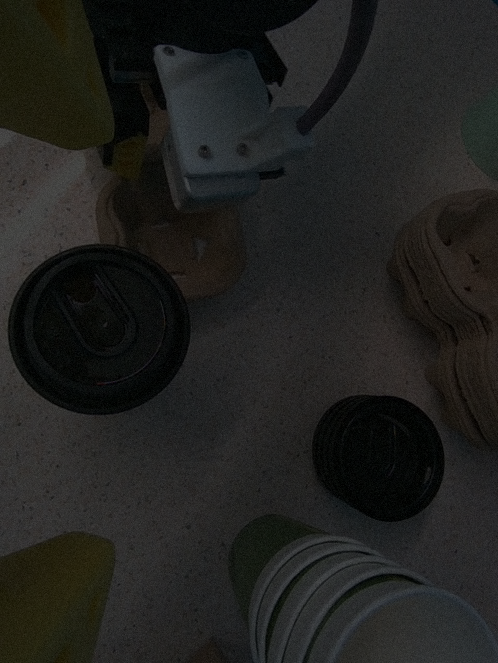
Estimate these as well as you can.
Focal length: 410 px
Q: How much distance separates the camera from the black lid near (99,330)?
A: 19.9 cm
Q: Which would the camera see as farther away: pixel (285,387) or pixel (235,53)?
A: pixel (285,387)
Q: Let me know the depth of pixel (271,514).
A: 30.9 cm
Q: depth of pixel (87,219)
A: 32.3 cm
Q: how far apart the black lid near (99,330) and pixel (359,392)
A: 24.9 cm
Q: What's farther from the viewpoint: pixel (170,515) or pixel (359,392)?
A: pixel (359,392)
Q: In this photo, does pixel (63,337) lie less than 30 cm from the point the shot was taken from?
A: yes
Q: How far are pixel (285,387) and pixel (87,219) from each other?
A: 21.2 cm
